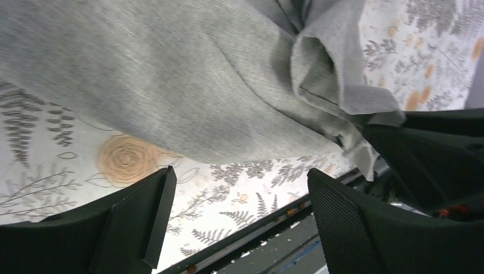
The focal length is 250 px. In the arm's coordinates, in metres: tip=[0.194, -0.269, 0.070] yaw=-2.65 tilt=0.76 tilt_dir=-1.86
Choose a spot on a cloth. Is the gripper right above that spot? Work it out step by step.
Cloth: pixel (200, 74)
Going straight down, the gripper lands at: (203, 144)
Offset right in the image ≈ 0.001 m
Offset up in the image ≈ 0.051 m
Image right, in the arm's axes = (cos(yaw), sin(yaw)) = (cos(-2.65), sin(-2.65)) = (-0.882, -0.472)
Image up, in the arm's axes = (-sin(yaw), cos(yaw)) = (0.472, -0.882)
Move = offset right * image right + offset up * image up = 0.001 * (-0.882, -0.472) + 0.051 * (0.472, -0.882) = (0.023, -0.045) m
Target = tip + move = (0.194, -0.269) + (0.023, -0.045) = (0.217, -0.314) m
Distance to move = sqrt(0.023^2 + (-0.045)^2) = 0.051 m
Lined up (within 0.02 m)? 0.051 >= 0.02, so no
